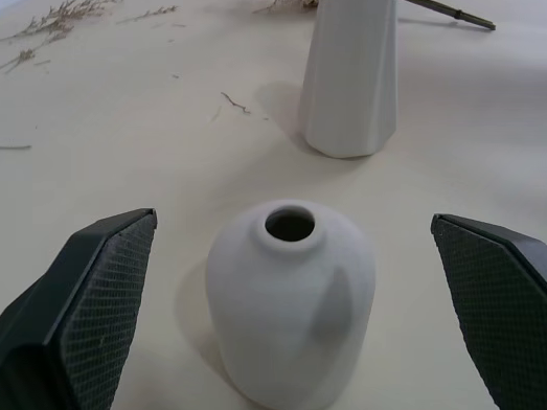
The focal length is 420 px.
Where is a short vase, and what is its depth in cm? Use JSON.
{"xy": [290, 302], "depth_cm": 13.4}
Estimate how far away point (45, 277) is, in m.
0.066
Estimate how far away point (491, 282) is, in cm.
7.8
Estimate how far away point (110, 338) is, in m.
0.073
